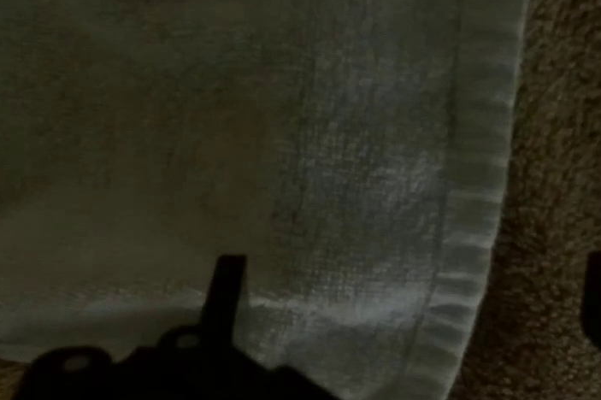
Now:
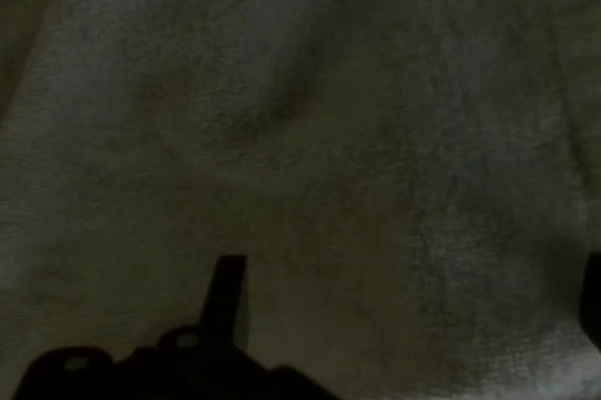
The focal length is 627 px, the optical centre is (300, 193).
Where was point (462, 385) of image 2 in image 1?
[292, 291]
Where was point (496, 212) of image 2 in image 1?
[369, 140]
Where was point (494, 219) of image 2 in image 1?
[365, 146]
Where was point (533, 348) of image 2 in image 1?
[360, 271]
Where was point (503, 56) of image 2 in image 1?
[417, 1]
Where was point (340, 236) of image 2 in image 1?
[209, 126]
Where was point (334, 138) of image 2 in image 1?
[237, 25]
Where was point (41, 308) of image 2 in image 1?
out of view
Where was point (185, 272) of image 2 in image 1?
[11, 125]
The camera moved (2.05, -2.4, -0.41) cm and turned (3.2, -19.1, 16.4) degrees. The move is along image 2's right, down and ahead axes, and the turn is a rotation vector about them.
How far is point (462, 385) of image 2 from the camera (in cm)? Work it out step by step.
In image 1: (292, 291)
Lens distortion: small
With the camera's turn undone = (292, 291) rotated by (-3.2, 19.1, -16.4) degrees = (543, 301)
Shift in y = 301 − 385 = -84 px
Pixels from centre = 301 − 193 = 108 px
Depth = (focal length × move down − pixels from centre × move ahead) / shift = (627 × (-2.4) − 108 × (-0.41)) / (-84) = (-1504.8 − (-44.28)) / (-84) = -1460.52 / (-84) = 17.4 cm
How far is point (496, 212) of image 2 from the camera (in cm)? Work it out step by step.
In image 1: (369, 140)
Lens distortion: small
With the camera's turn undone = (369, 140) rotated by (-3.2, 19.1, -16.4) degrees = (578, 121)
Shift in y = 121 − 212 = -91 px
Pixels from centre = 121 − 193 = -72 px
Depth = (focal length × move down − pixels from centre × move ahead) / shift = (627 × (-2.4) − (-72) × (-0.41)) / (-91) = (-1504.8 − 29.52) / (-91) = -1534.32 / (-91) = 16.9 cm
